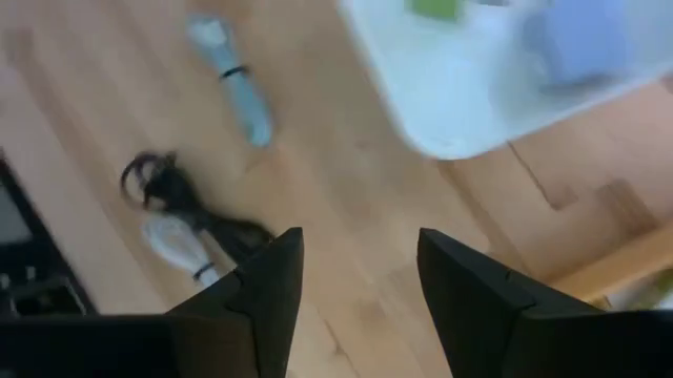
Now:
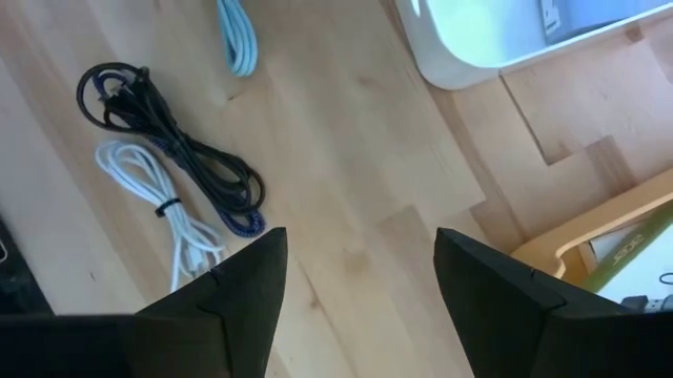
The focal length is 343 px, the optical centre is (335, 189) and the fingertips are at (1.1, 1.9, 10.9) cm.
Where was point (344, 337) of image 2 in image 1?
out of view
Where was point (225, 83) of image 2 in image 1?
[242, 157]
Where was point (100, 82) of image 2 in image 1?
[139, 171]
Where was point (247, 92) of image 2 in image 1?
[262, 162]
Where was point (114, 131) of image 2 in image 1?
[156, 213]
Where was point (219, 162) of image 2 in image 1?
[240, 231]
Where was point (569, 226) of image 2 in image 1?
[583, 277]
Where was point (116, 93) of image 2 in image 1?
[152, 178]
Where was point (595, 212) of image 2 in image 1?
[606, 263]
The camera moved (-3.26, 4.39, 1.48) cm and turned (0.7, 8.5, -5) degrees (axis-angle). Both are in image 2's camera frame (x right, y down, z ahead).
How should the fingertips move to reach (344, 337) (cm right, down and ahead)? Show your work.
Same point in image 1: out of view, so can't triangulate
Depth ≈ 24.1 cm
Right of the camera = (x - centre x) × depth / focal length = (344 - 335) × 24.1 / 343 = 0.6 cm
Down from the camera = (y - centre y) × depth / focal length = (337 - 189) × 24.1 / 343 = 10.4 cm
From the fingertips = (right, down, depth) - fingertips = (0.6, 10.4, 24.1) - (1.1, 1.9, 10.9) = (-0.5, 8.5, 13.2) cm
If I closed now, would that point be between the fingertips? no
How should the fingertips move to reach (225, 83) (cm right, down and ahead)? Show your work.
Same point in image 1: (242, 157)
Lens distortion: small
Without the rotation = (242, 157) rotated by (-0.7, -8.5, 5) degrees = (188, 149)
Disparity in y = 149 - 83 = 66 px
Pixels from centre = 149 - 189 = -40 px
Depth = (focal length × move down - pixels from centre × move ahead) / disparity = (343 × 4.39 - (-40) × 1.48) / 66 = (1505.77 - (-59.2)) / 66 = 1564.97 / 66 = 23.7 cm
Right of the camera = (x - centre x) × depth / focal length = (225 - 335) × 23.7 / 343 = -7.6 cm
Down from the camera = (y - centre y) × depth / focal length = (83 - 189) × 23.7 / 343 = -7.3 cm
From the fingertips = (right, down, depth) - fingertips = (-7.6, -7.3, 23.7) - (1.1, 1.9, 10.9) = (-8.7, -9.2, 12.8) cm
If I closed now, would that point be between the fingertips? no
